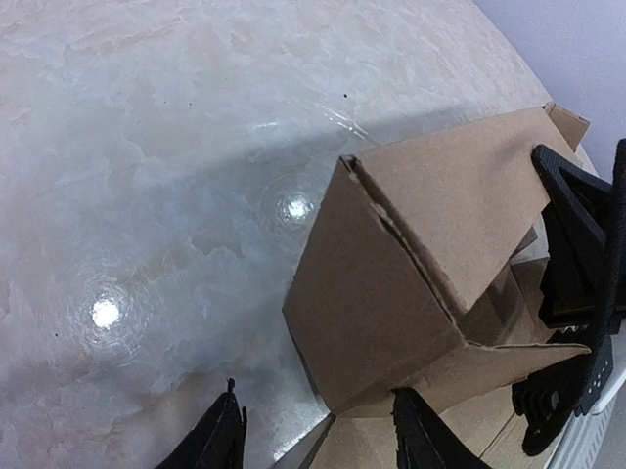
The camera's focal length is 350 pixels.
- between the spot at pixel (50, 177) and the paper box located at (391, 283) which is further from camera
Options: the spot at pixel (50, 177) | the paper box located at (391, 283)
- the spot at pixel (50, 177)
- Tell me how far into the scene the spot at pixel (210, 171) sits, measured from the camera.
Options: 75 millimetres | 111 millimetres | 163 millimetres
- 163 millimetres
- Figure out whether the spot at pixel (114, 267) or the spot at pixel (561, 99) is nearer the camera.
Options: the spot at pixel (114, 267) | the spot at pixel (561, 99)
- the spot at pixel (114, 267)
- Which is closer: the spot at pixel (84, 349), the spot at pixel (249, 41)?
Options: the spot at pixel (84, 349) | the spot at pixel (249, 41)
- the spot at pixel (84, 349)
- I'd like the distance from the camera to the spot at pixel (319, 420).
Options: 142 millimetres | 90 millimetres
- 142 millimetres
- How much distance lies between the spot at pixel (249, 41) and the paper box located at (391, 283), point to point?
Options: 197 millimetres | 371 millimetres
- 197 millimetres
